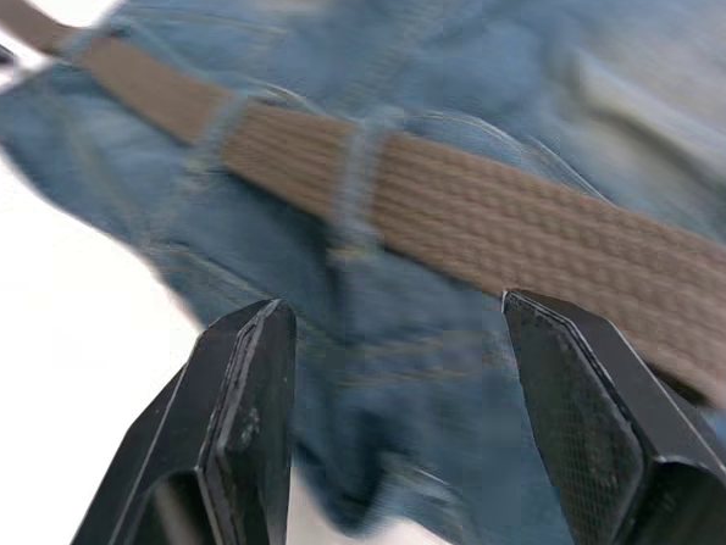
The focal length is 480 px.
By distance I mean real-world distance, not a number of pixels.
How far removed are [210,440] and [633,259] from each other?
3.71 inches

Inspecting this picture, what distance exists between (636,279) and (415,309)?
5.1 centimetres

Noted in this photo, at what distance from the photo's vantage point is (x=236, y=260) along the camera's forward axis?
0.17 meters

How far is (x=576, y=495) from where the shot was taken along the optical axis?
0.07 metres

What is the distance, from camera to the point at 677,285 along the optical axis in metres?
0.10

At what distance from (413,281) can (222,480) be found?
0.254 feet

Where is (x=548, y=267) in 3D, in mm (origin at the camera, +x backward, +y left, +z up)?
(-113, -44, 1)

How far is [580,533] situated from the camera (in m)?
0.07

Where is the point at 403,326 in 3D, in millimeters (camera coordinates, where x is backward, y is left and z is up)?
(-123, -10, -14)

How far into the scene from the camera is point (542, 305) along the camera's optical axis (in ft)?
0.27

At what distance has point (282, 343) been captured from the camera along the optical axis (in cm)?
8.5

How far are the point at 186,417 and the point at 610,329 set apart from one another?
6.3 cm

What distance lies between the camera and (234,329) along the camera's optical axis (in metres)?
0.08

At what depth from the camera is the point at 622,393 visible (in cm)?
6.1

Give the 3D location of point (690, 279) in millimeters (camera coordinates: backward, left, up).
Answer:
(-102, -70, -2)

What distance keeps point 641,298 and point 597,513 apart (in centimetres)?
5.3

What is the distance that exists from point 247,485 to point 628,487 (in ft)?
0.15

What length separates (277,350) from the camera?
0.264 feet
